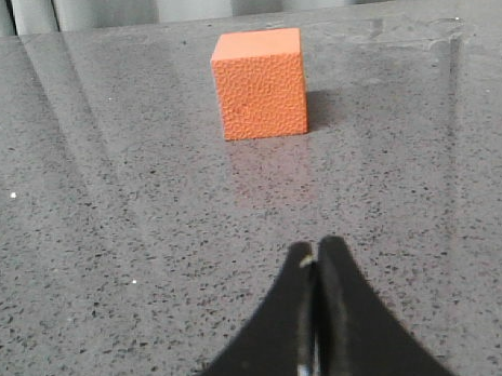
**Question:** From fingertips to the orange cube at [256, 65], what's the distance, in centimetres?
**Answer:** 24.9 centimetres.

